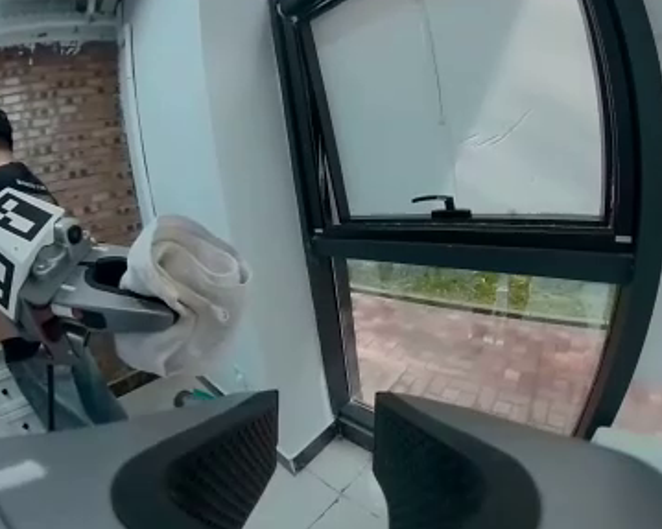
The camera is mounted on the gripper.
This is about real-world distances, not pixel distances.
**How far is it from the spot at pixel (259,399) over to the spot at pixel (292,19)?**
95.1 cm

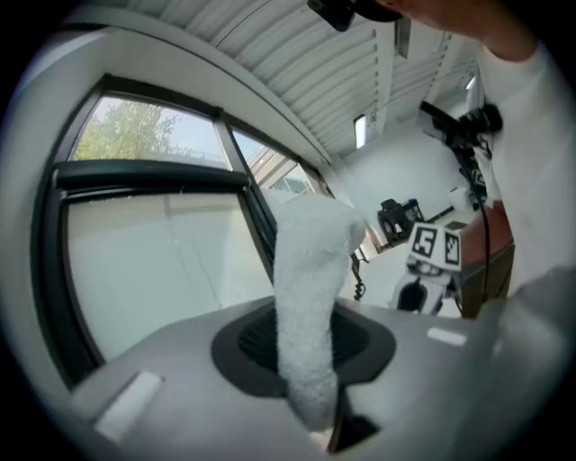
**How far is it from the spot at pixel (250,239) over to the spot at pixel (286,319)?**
67.5 cm

